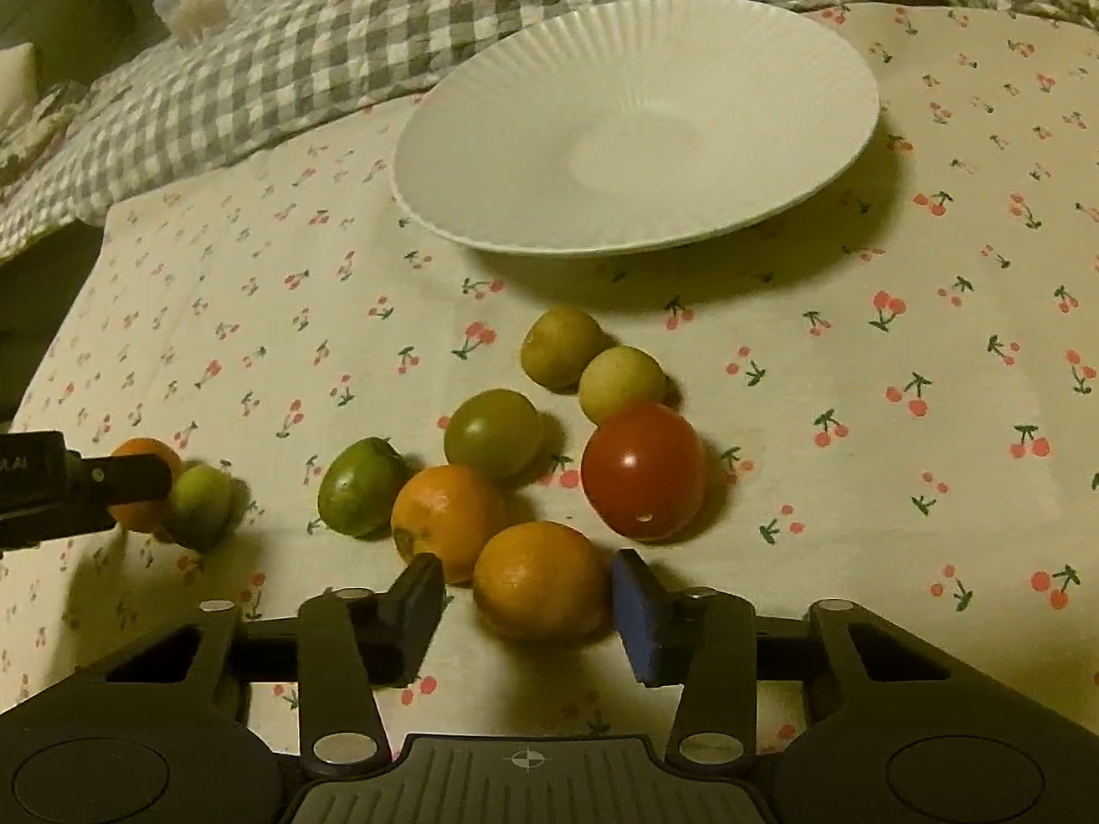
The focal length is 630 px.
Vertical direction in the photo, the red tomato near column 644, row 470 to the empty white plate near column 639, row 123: up.
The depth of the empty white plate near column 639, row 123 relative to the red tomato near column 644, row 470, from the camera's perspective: farther.
